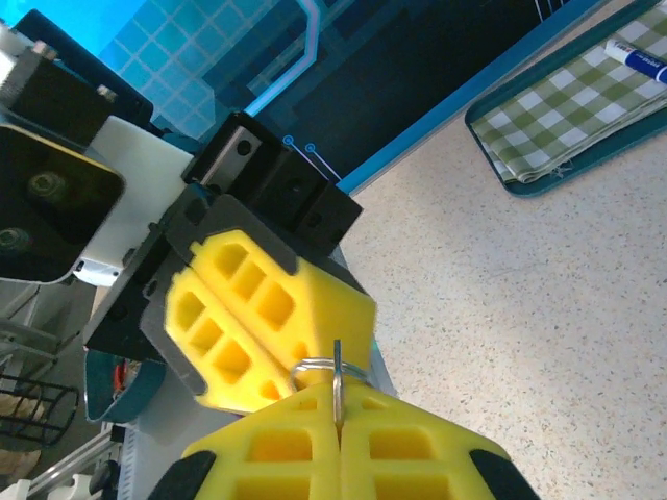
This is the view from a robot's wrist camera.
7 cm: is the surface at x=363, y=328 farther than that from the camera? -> yes
